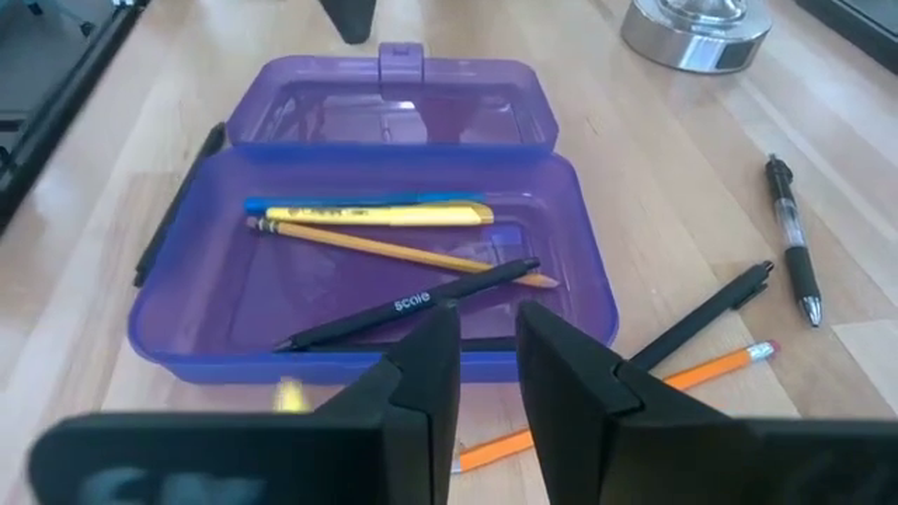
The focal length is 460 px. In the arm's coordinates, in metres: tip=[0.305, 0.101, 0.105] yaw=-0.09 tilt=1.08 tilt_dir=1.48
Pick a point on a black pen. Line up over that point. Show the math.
Black pen: at (747, 286)
Spot straight below the gripper: (474, 466)
Gap right in the picture ≈ 0.156 m
Gap up in the picture ≈ 0.094 m
Picture right, in the arm's axes = (cos(yaw), sin(yaw)) = (cos(-0.09), sin(-0.09)) = (0.996, -0.090)
Picture up, in the arm's axes = (-sin(yaw), cos(yaw)) = (0.090, 0.996)
Move = gap right * picture right + gap up * picture up = 0.156 * (0.996, -0.090) + 0.094 * (0.090, 0.996) = (0.164, 0.080) m
Goal = tip + move = (0.305, 0.101) + (0.164, 0.080) = (0.469, 0.181) m
Distance to move = sqrt(0.164^2 + 0.080^2) = 0.182 m
Lined up before the move (within 0.02 m)? 0.182 >= 0.02, so no
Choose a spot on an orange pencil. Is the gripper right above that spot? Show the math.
Orange pencil: at (515, 442)
Spot straight below the gripper: (474, 466)
Gap right in the picture ≈ 0.018 m
Gap up in the picture ≈ 0.010 m
Picture right, in the arm's axes = (cos(yaw), sin(yaw)) = (cos(-0.09), sin(-0.09)) = (0.996, -0.090)
Picture up, in the arm's axes = (-sin(yaw), cos(yaw)) = (0.090, 0.996)
Move = gap right * picture right + gap up * picture up = 0.018 * (0.996, -0.090) + 0.010 * (0.090, 0.996) = (0.019, 0.008) m
Goal = tip + move = (0.305, 0.101) + (0.019, 0.008) = (0.324, 0.109) m
Distance to move = sqrt(0.019^2 + 0.008^2) = 0.021 m
Lined up (within 0.02 m)? 0.021 >= 0.02, so no
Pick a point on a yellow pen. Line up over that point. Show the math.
Yellow pen: at (463, 215)
Spot straight below the gripper: (474, 466)
Gap right in the picture ≈ -0.003 m
Gap up in the picture ≈ 0.141 m
Picture right, in the arm's axes = (cos(yaw), sin(yaw)) = (cos(-0.09), sin(-0.09)) = (0.996, -0.090)
Picture up, in the arm's axes = (-sin(yaw), cos(yaw)) = (0.090, 0.996)
Move = gap right * picture right + gap up * picture up = -0.003 * (0.996, -0.090) + 0.141 * (0.090, 0.996) = (0.010, 0.141) m
Goal = tip + move = (0.305, 0.101) + (0.010, 0.141) = (0.315, 0.242) m
Distance to move = sqrt(0.010^2 + 0.141^2) = 0.141 m
Lined up before the move (within 0.02 m)? 0.141 >= 0.02, so no
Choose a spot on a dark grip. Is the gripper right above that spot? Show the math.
Dark grip: at (800, 268)
Spot straight below the gripper: (474, 466)
Gap right in the picture ≈ 0.193 m
Gap up in the picture ≈ 0.107 m
Picture right, in the arm's axes = (cos(yaw), sin(yaw)) = (cos(-0.09), sin(-0.09)) = (0.996, -0.090)
Picture up, in the arm's axes = (-sin(yaw), cos(yaw)) = (0.090, 0.996)
Move = gap right * picture right + gap up * picture up = 0.193 * (0.996, -0.090) + 0.107 * (0.090, 0.996) = (0.202, 0.089) m
Goal = tip + move = (0.305, 0.101) + (0.202, 0.089) = (0.507, 0.190) m
Distance to move = sqrt(0.202^2 + 0.089^2) = 0.221 m
Lined up (within 0.02 m)? 0.221 >= 0.02, so no
